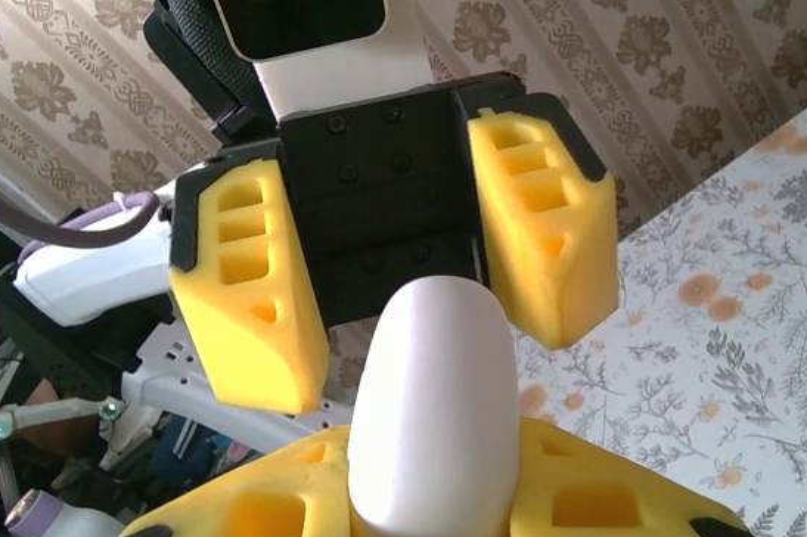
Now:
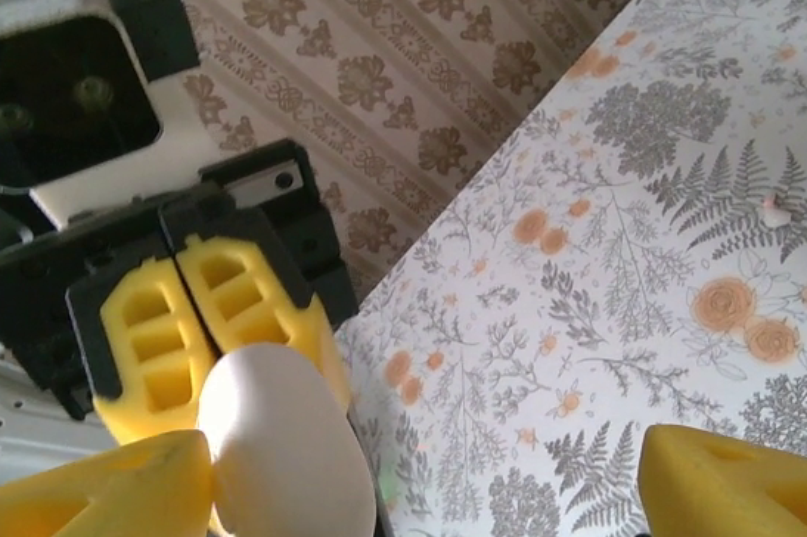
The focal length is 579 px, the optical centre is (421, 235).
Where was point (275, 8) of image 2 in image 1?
[482, 36]
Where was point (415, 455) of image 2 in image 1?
hidden
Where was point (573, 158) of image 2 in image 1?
[755, 230]
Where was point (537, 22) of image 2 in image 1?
[730, 91]
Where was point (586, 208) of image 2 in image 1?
[767, 283]
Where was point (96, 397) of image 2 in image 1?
moved
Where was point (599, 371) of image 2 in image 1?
[770, 450]
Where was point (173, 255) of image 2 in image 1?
moved
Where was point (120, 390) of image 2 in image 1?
moved
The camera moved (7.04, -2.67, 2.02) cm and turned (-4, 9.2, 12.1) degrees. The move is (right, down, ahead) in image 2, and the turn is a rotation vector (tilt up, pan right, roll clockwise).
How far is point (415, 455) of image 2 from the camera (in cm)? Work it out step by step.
In image 1: hidden, so can't triangulate
Estimated depth ≈ 52.4 cm
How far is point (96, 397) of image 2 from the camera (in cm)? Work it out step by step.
In image 1: it moved, so can't triangulate
Estimated depth ≈ 12.5 cm
